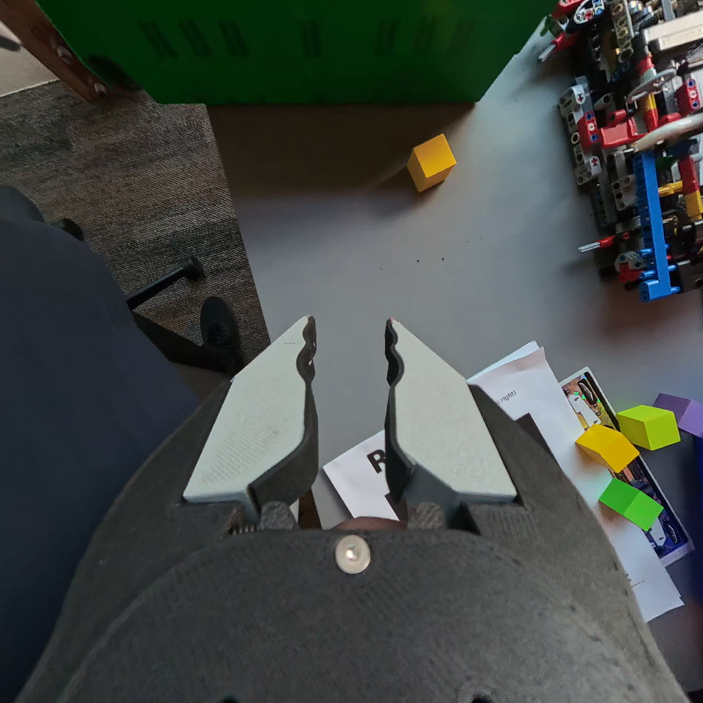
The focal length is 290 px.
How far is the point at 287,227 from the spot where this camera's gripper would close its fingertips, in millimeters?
147

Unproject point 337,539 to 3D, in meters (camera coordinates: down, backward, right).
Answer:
(0.033, -0.052, -0.002)

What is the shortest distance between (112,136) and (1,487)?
120.8 centimetres

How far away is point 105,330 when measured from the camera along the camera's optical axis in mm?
208

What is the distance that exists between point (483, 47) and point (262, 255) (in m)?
0.207

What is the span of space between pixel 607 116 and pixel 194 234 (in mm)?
997

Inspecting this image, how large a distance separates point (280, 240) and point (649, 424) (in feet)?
1.118

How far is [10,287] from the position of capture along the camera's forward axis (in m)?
0.163

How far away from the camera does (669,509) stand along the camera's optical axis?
0.889 feet

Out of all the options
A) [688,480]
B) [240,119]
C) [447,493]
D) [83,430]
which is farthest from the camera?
[688,480]

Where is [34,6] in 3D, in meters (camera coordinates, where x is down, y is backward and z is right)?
(-0.761, -0.650, -0.699)

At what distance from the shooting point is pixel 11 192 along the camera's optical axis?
0.491 metres

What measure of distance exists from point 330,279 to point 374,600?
0.235 metres

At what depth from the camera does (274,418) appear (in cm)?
8.1

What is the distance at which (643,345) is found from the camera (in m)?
0.261

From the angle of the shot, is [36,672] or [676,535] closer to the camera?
[36,672]

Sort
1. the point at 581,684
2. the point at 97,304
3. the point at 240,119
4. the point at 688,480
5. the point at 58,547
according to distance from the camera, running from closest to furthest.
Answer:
the point at 581,684 < the point at 58,547 < the point at 97,304 < the point at 240,119 < the point at 688,480

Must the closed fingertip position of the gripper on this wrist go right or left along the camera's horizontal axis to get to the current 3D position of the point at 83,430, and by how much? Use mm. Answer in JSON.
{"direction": "left", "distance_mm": 144}

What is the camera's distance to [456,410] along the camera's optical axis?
0.084 m

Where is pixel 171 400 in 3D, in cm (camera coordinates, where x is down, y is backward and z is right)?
(3.8, -22.5, -13.7)

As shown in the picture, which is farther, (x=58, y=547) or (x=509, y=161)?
(x=509, y=161)

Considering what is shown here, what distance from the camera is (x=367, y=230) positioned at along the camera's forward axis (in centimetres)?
25.3

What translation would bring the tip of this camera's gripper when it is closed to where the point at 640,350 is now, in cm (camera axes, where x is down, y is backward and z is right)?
(1.3, -10.8, 25.6)

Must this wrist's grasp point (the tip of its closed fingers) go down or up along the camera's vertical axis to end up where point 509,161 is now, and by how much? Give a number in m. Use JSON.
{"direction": "up", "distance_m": 0.147}

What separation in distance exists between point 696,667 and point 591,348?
1.073 ft

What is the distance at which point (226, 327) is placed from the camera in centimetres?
88.0

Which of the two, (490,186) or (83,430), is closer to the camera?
(83,430)
